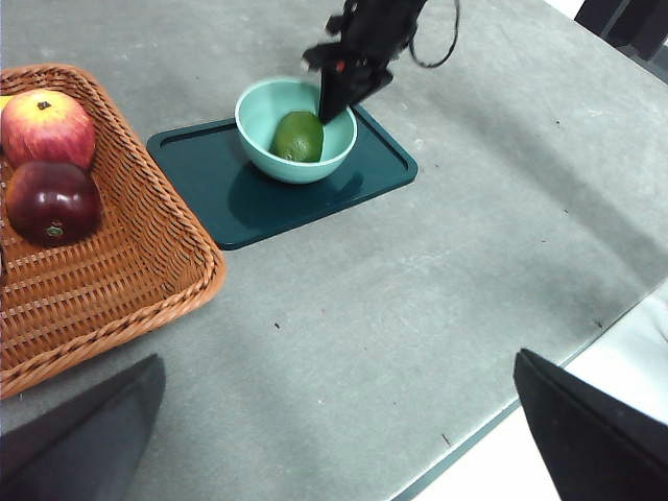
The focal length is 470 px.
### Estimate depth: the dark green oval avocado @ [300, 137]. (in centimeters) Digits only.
47

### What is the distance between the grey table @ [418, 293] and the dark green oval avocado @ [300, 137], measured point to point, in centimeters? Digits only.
19

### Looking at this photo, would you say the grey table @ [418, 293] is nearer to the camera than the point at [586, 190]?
Yes

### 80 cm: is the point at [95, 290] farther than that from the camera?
No

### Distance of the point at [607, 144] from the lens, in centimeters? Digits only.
70

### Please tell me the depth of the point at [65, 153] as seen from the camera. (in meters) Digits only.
0.38

